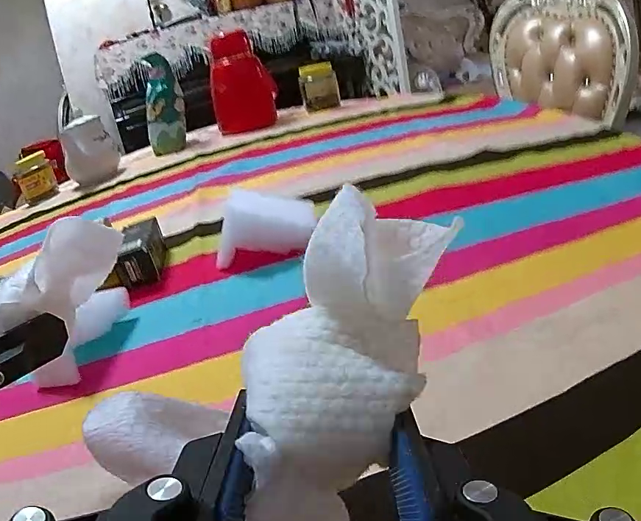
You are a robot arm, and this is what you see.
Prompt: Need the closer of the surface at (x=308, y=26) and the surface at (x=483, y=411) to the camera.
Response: The surface at (x=483, y=411)

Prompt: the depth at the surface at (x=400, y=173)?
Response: 55.6cm

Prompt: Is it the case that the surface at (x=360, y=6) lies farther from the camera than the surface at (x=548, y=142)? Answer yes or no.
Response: Yes

